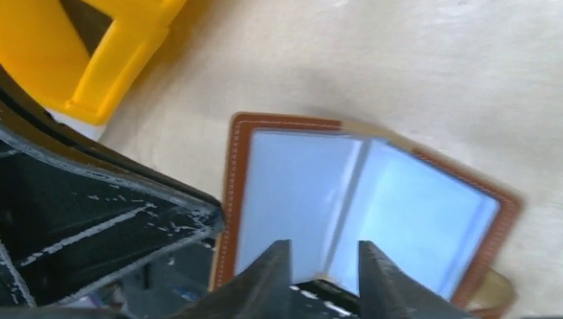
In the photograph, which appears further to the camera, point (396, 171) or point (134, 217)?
point (396, 171)

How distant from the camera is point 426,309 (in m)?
0.079

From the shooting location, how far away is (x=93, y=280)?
6.86 inches

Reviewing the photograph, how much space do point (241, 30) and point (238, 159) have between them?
0.353ft

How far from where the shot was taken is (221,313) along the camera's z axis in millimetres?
80

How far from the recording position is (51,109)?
0.325 meters

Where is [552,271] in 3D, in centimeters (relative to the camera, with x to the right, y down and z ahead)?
(12.5, 5.1, 17.5)

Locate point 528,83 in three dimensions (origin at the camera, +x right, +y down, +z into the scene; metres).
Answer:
(0.104, -0.032, 0.166)

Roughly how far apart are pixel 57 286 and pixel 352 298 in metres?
0.161

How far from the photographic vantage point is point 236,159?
0.628 ft

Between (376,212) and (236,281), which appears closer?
(236,281)

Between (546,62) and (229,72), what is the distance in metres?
0.186

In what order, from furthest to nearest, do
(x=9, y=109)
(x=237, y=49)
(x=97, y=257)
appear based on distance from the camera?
(x=237, y=49) → (x=97, y=257) → (x=9, y=109)

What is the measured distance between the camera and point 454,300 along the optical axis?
0.205 metres

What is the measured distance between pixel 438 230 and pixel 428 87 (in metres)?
0.071

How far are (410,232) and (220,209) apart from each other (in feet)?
0.321

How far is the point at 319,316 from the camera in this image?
27.6 cm

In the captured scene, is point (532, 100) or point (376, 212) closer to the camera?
point (532, 100)

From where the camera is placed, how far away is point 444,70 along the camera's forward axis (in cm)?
18.8

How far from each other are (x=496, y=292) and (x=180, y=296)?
27.7 cm

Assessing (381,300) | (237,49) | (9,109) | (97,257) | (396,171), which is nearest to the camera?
(381,300)

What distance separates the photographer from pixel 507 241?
18.5 centimetres

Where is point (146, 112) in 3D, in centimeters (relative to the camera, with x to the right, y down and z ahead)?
(-10.8, -3.7, 35.3)
